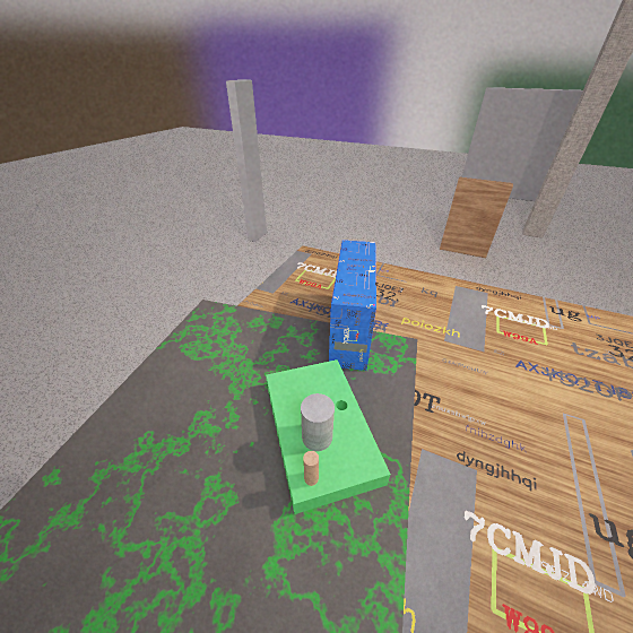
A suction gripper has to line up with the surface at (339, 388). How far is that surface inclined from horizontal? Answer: 0°
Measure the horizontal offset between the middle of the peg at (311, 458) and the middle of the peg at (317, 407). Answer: 1.1 inches
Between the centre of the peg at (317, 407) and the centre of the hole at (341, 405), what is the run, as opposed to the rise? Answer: 1.3 inches
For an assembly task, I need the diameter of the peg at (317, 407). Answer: 0.9 inches
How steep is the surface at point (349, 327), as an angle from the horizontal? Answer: 90°
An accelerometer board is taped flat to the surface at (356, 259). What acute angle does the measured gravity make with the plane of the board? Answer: 90°
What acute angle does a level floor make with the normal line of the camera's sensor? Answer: 39°
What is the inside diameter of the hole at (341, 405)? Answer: 0.4 inches
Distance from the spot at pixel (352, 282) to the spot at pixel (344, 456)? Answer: 5.5 inches
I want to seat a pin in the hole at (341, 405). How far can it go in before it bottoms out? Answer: 0.4 inches
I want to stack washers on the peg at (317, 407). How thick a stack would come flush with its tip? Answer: 1.4 inches
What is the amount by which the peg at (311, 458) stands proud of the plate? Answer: 1.0 inches
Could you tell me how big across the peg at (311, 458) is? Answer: 0.4 inches
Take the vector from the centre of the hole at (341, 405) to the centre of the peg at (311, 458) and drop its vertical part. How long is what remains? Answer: 2.4 inches
